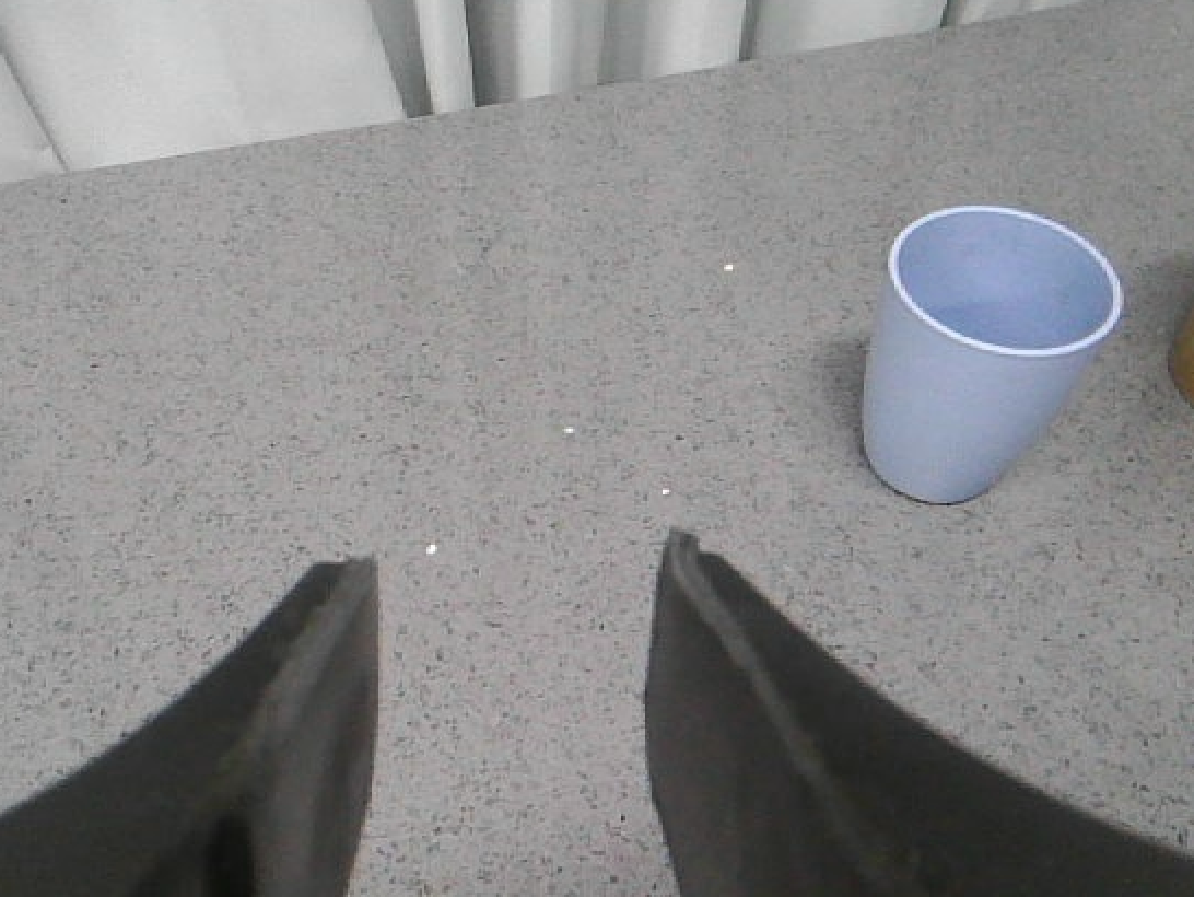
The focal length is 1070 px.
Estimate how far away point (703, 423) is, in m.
0.479
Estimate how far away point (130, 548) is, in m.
0.445
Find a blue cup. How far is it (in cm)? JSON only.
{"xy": [987, 353], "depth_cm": 36.1}
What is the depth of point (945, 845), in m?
0.065
